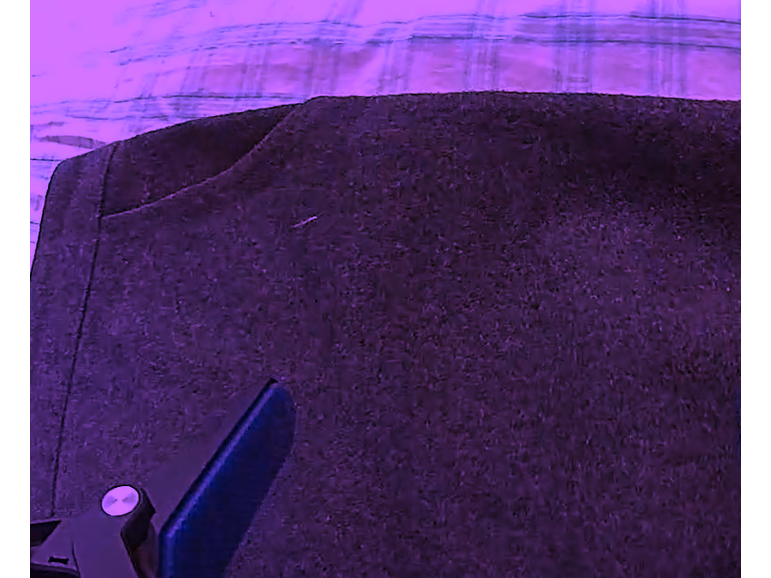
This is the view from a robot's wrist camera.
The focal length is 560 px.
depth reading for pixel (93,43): 28 centimetres
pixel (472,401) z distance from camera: 13 centimetres
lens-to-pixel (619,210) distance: 13 centimetres
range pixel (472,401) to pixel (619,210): 6 centimetres
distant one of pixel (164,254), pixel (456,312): pixel (164,254)
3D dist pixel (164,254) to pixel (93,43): 20 centimetres
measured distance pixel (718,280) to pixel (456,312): 7 centimetres
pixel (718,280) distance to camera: 12 centimetres
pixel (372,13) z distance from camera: 21 centimetres
